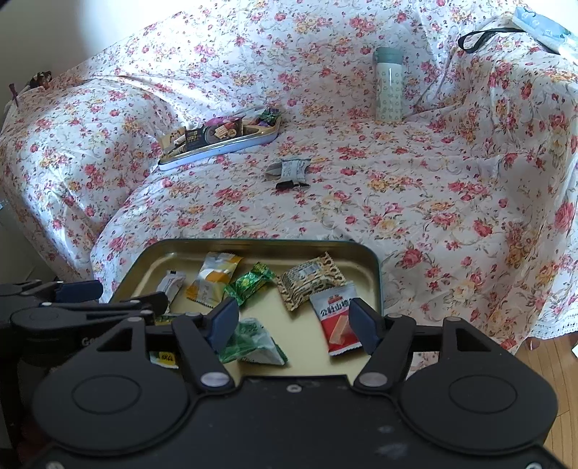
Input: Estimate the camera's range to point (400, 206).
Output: I'd say 0.334 meters.
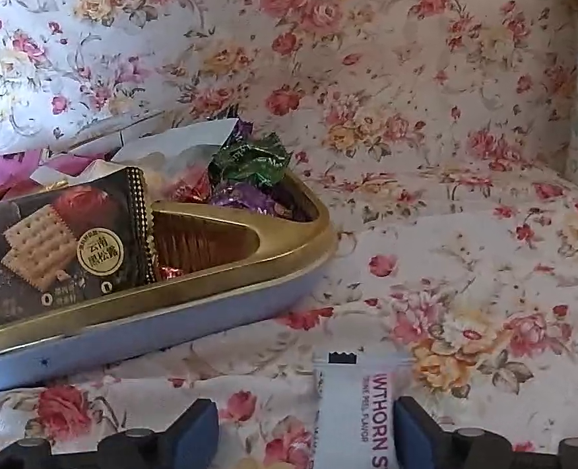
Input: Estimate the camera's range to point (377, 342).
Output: I'd say 0.187 meters.
